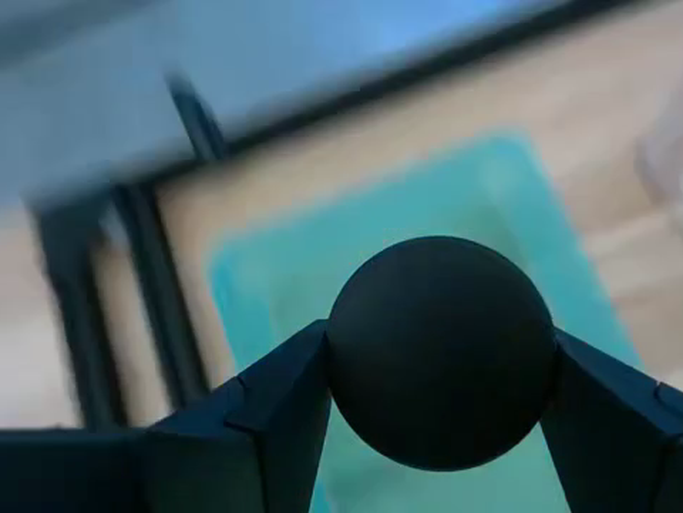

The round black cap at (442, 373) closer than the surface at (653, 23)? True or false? True
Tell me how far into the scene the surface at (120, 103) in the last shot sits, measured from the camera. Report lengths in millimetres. Approx. 1369mm
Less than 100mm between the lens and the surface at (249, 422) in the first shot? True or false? True
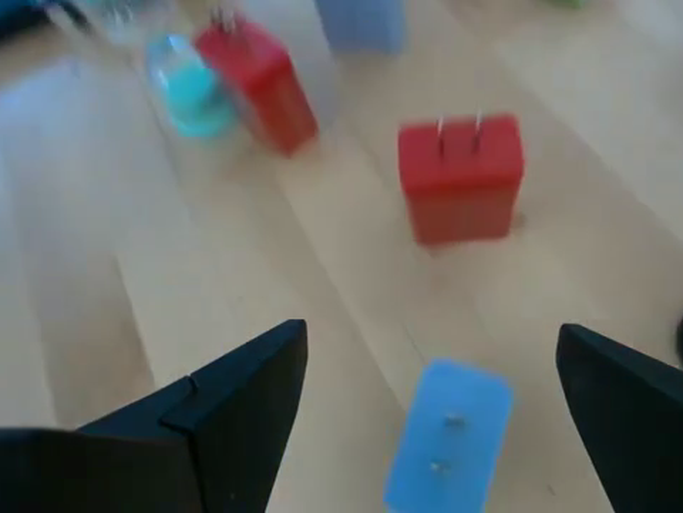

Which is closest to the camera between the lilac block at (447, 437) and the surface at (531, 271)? The lilac block at (447, 437)
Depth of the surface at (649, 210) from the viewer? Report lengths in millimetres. Approx. 197mm
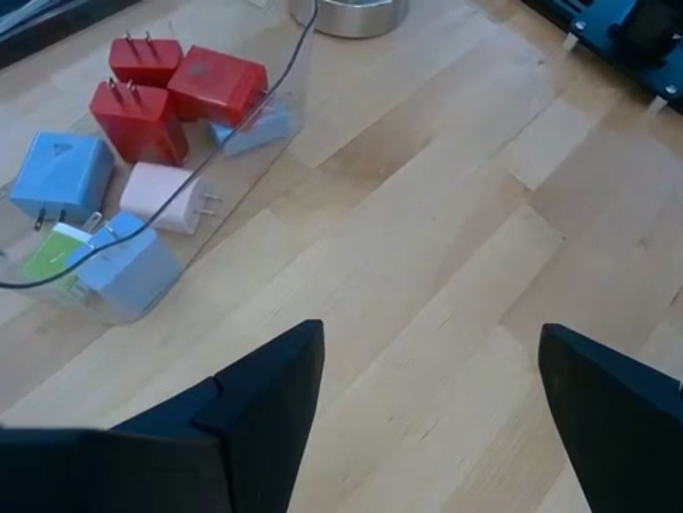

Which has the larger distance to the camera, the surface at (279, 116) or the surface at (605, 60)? The surface at (605, 60)
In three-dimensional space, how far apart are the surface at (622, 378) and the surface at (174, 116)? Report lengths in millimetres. Approx. 338mm
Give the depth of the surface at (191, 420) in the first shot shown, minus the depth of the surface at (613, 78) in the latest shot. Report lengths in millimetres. -375mm
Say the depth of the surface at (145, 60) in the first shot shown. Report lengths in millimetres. Approx. 1393mm
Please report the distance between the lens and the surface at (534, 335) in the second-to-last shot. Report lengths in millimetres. Approx. 187mm
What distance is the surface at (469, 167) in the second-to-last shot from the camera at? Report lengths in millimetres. Approx. 166mm
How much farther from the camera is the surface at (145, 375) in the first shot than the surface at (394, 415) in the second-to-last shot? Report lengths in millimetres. 117mm
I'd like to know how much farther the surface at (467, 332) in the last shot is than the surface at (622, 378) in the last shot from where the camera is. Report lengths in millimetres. Approx. 256mm
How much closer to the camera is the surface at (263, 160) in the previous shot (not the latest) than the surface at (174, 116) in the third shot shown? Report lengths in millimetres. 82mm
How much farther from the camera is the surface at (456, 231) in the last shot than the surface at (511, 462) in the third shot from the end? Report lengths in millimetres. 103mm
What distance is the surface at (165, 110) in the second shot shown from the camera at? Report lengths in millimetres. Approx. 292mm
